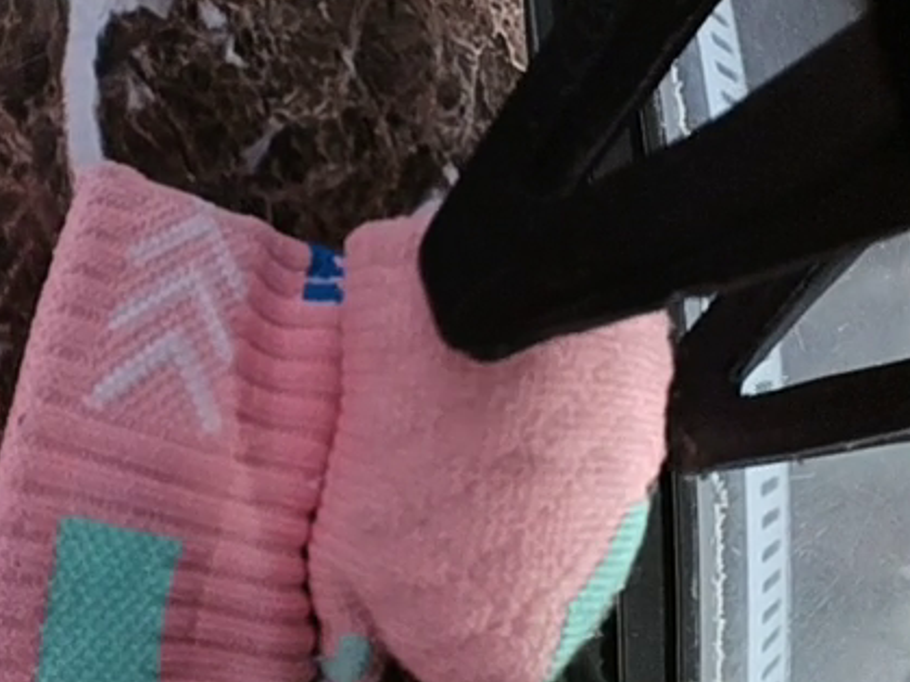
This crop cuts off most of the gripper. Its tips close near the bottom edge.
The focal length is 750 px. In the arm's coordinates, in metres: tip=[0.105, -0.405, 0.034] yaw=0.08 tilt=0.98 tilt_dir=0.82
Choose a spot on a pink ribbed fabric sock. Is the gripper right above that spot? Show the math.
Pink ribbed fabric sock: pixel (140, 641)
Spot straight below the gripper: (358, 615)
Offset right in the image: about -0.043 m
Offset up in the image: about 0.007 m, after correcting for the viewing angle (in raw pixels, the point is below the landing spot)
Image right, in the arm's axes = (cos(yaw), sin(yaw)) = (cos(0.08), sin(0.08)) = (0.997, 0.080)
Image up, in the arm's axes = (-sin(yaw), cos(yaw)) = (-0.080, 0.997)
Move = offset right * image right + offset up * image up = -0.043 * (0.997, 0.080) + 0.007 * (-0.080, 0.997) = (-0.043, 0.004) m
New position = tip + move = (0.105, -0.405) + (-0.043, 0.004) = (0.062, -0.401) m
Length of the move = sqrt((-0.043)^2 + 0.004^2) = 0.043 m
Lined up (within 0.02 m)? 0.043 >= 0.02, so no
